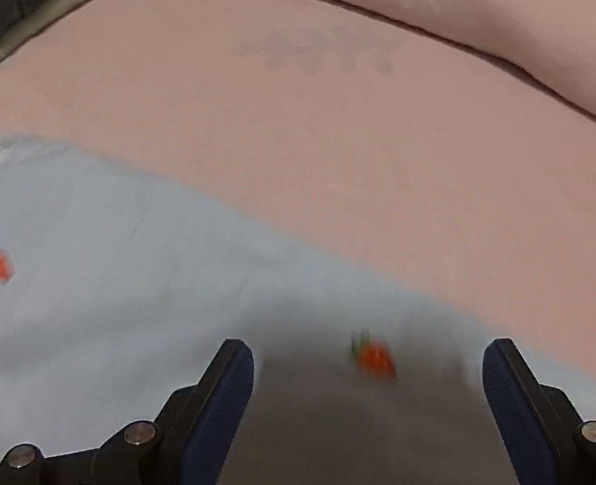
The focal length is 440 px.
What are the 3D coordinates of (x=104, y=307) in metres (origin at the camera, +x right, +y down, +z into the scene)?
(-0.085, 0.028, 0.176)

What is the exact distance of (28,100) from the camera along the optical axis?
248 millimetres

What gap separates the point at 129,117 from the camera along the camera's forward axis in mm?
234

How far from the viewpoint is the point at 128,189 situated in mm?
208

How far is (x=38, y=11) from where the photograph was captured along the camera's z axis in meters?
0.282

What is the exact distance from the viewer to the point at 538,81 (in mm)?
246

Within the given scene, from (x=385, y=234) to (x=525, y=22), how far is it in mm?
161

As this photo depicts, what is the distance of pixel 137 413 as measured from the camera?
0.503 feet

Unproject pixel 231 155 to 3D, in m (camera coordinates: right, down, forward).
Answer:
(-0.034, -0.043, 0.217)

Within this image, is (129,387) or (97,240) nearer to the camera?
(129,387)

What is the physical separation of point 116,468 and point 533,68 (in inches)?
11.00

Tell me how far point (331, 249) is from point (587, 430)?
134 mm

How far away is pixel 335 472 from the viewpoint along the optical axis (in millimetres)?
142

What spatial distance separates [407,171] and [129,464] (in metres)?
0.181

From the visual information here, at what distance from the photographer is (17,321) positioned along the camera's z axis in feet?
0.561

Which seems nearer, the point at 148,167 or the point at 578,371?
the point at 578,371

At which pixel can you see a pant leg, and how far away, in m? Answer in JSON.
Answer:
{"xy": [89, 273], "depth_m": 0.184}
